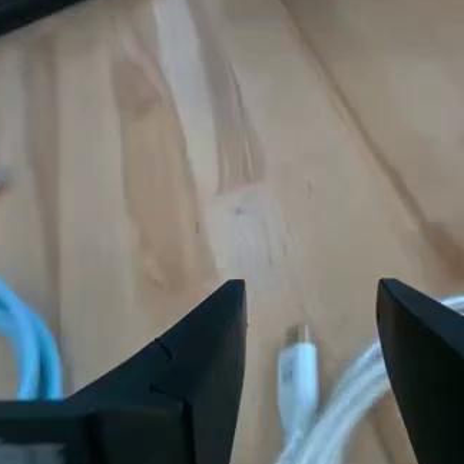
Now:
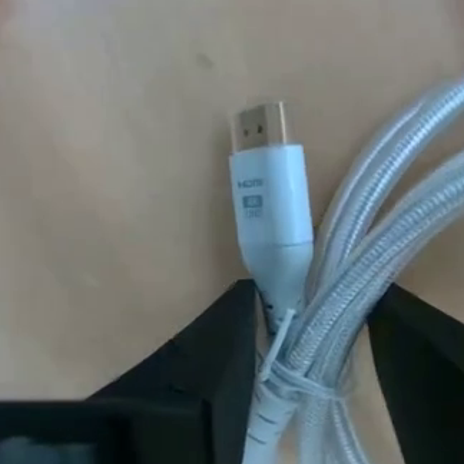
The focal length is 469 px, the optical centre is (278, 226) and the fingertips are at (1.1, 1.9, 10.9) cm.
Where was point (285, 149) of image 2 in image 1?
[306, 347]
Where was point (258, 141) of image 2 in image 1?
[294, 342]
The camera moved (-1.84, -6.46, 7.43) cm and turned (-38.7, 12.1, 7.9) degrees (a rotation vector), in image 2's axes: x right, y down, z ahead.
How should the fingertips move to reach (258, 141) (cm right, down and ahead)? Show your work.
In image 1: (294, 342)
Lens distortion: small
Without the rotation = (294, 342) rotated by (38.7, -12.1, -7.9) degrees = (181, 12)
Disparity in y = 12 - 141 = -129 px
Pixels from centre = 12 - 226 = -214 px
Depth = (focal length * move down - pixels from centre * move ahead) / disparity = (469 * (-6.46) - (-214) * 7.43) / (-129) = (-3029.74 - (-1590.02)) / (-129) = -1439.72 / (-129) = 11.2 cm
Right of the camera = (x - centre x) * depth / focal length = (258 - 278) * 11.2 / 469 = -0.5 cm
Down from the camera = (y - centre y) * depth / focal length = (141 - 226) * 11.2 / 469 = -2.0 cm
From the fingertips = (right, down, depth) - fingertips = (-0.5, -2.0, 11.2) - (1.1, 1.9, 10.9) = (-1.6, -3.9, 0.3) cm
Would closing now pinch that exact spot? no
